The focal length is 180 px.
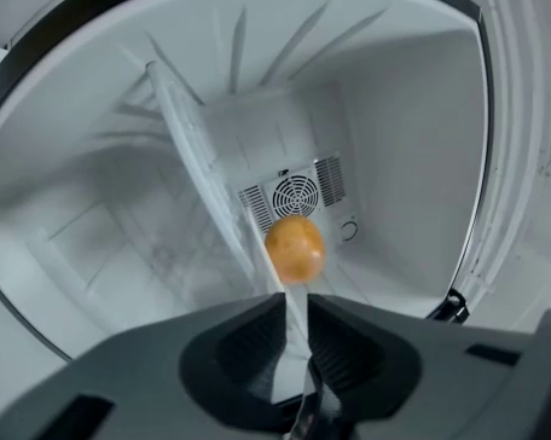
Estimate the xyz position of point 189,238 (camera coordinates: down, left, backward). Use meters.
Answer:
(0.032, 0.143, -0.294)

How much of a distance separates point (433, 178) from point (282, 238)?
0.195 metres

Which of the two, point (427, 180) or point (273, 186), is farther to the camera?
point (273, 186)

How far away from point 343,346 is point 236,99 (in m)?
0.279

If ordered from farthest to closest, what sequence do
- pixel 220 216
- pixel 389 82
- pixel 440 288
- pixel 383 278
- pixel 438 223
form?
pixel 383 278, pixel 440 288, pixel 438 223, pixel 389 82, pixel 220 216

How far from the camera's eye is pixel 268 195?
29.1 centimetres

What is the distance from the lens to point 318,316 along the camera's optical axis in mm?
96

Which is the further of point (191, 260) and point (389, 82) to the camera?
point (191, 260)

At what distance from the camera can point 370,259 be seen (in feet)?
1.131

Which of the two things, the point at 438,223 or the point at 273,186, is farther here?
the point at 273,186

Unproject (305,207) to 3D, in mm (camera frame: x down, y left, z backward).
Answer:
(-22, -51, -314)

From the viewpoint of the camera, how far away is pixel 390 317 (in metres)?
0.065

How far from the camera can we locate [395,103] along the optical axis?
16.8 centimetres

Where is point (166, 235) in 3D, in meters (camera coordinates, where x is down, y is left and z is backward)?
(0.026, 0.178, -0.281)

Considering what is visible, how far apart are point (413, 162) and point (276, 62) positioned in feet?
0.654

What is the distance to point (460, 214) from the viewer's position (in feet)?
0.485

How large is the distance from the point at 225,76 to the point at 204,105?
9.1 centimetres

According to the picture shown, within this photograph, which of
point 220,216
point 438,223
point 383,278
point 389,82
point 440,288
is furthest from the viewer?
point 383,278

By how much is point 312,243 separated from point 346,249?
10.19 inches

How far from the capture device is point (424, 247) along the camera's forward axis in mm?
223

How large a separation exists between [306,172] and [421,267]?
255mm

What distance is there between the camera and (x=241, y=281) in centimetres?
35.5

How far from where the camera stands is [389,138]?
20.6cm
